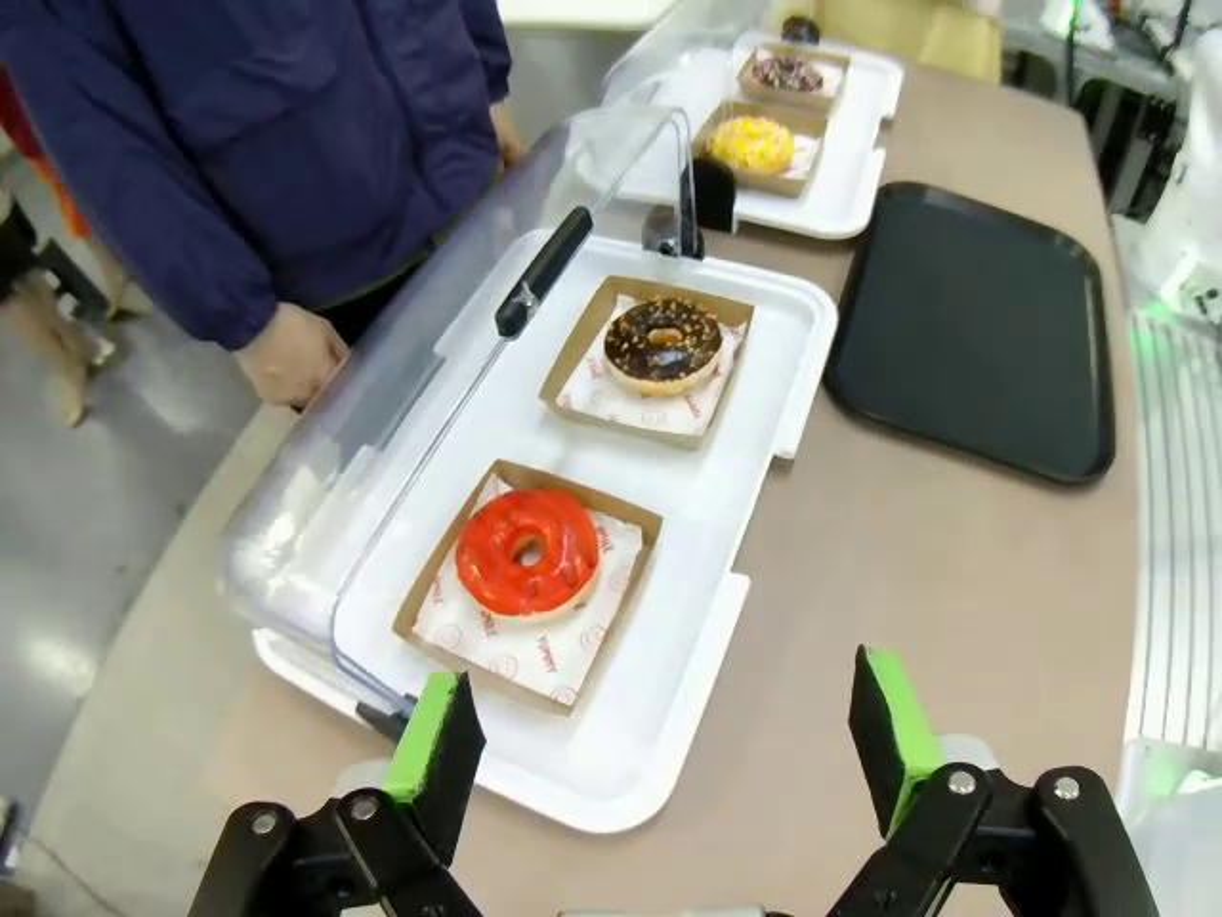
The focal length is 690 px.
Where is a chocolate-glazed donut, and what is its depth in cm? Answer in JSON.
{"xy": [663, 344], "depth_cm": 52.2}
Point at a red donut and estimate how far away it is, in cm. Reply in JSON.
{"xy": [527, 553], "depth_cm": 46.4}
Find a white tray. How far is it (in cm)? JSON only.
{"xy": [596, 768], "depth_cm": 38.9}
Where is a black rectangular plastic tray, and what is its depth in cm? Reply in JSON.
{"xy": [969, 348], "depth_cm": 54.8}
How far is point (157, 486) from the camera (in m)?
1.702
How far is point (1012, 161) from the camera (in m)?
0.710
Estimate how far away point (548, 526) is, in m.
0.442
